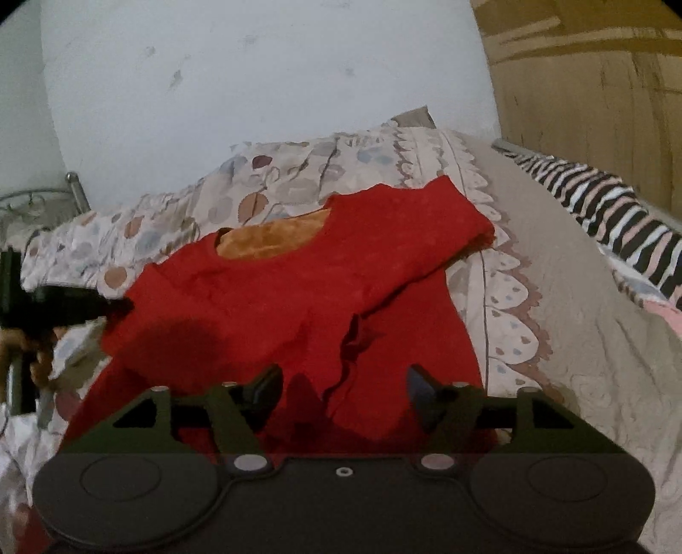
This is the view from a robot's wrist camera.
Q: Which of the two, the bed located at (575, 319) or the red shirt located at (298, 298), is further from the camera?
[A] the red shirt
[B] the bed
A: A
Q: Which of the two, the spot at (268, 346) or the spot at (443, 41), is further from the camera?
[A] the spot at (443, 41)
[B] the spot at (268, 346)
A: A
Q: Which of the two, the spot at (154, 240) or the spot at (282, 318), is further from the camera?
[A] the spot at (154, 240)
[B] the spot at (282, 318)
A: A
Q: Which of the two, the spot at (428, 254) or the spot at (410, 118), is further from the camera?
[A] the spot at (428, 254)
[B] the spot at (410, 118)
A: B
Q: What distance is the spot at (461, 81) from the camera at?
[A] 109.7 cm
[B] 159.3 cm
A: A
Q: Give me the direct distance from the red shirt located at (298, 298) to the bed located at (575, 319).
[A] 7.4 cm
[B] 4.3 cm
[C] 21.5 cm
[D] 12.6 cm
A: C
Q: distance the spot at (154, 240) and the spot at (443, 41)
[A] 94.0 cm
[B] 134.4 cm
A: B
